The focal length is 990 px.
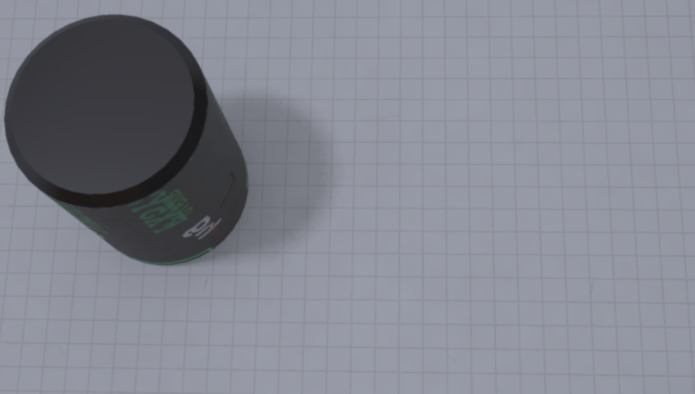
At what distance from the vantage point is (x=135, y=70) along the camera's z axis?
35.7 cm

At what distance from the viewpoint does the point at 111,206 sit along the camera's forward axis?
1.141 ft

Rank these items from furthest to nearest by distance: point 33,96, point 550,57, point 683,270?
point 550,57
point 683,270
point 33,96

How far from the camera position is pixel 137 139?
350 millimetres

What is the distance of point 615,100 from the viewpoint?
1.511 feet

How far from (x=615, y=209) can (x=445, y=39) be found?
0.112 m

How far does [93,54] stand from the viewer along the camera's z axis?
0.359m

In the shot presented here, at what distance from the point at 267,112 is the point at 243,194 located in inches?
1.86

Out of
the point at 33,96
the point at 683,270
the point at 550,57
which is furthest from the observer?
the point at 550,57

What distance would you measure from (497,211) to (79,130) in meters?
0.192

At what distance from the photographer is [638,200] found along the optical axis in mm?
448

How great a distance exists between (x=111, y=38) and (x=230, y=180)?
0.265ft

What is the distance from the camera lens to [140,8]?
1.590 feet

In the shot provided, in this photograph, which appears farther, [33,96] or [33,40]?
[33,40]

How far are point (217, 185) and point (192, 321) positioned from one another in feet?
0.259

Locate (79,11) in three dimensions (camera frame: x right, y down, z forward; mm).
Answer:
(-131, -90, 486)

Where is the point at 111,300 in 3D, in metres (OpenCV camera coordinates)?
(-0.106, 0.046, 0.447)

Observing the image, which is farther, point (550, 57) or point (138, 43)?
point (550, 57)

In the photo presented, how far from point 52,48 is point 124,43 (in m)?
0.027

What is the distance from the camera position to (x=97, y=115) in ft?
1.158

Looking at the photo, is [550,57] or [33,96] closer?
[33,96]

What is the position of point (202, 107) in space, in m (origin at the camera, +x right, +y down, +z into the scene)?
(-0.052, -0.032, 0.355)

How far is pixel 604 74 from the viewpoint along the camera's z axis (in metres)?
0.464
